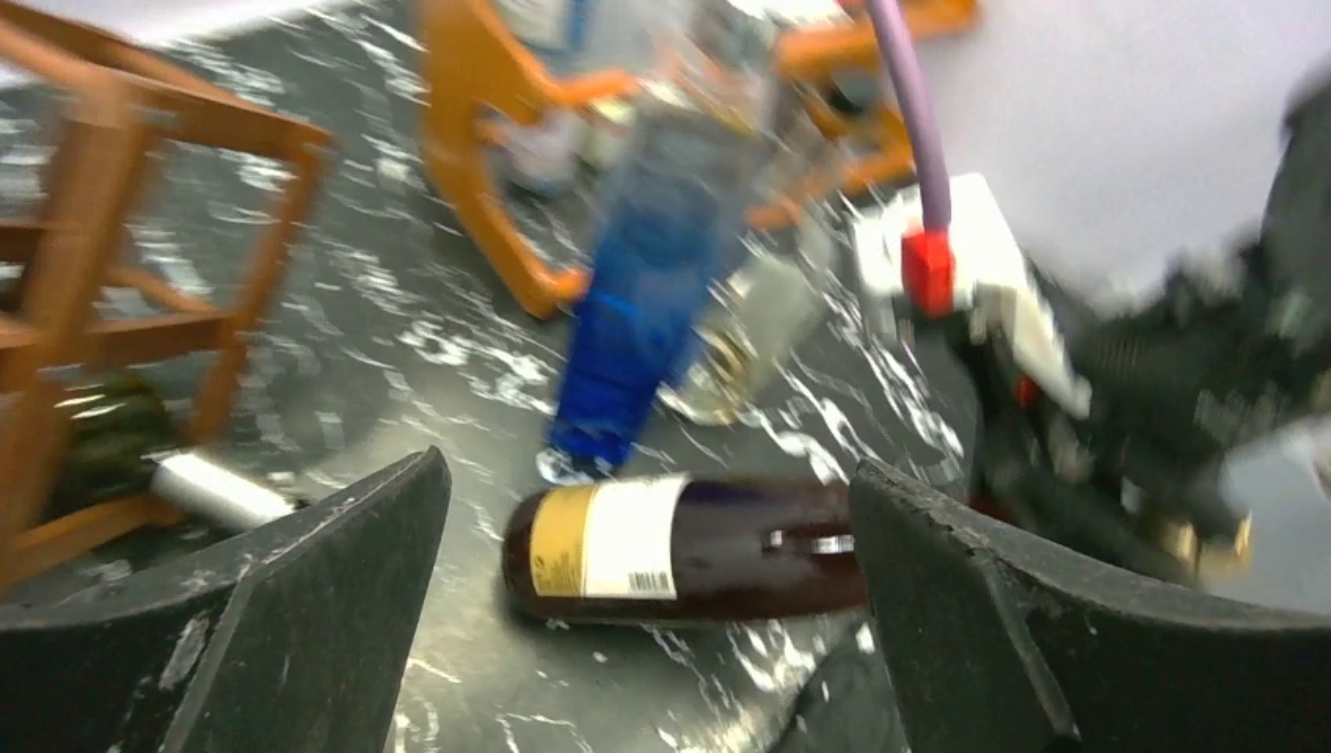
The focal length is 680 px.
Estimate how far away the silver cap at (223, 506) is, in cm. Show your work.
Actual span ~ 2.8 cm
Endpoints: (215, 526), (238, 472)
Span in pixels = sqrt((238 - 215)**2 + (526 - 472)**2) = 59 px
Distance from the camera = focal length * actual span / span in pixels = 680 * 2.8 / 59 = 32.3 cm
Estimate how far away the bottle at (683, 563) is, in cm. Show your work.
Actual span ~ 7.2 cm
Endpoints: (679, 474), (686, 623)
Span in pixels = sqrt((686 - 679)**2 + (623 - 474)**2) = 149 px
Distance from the camera = focal length * actual span / span in pixels = 680 * 7.2 / 149 = 32.9 cm
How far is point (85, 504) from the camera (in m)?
0.327
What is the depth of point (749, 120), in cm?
25.2
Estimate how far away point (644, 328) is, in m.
0.338
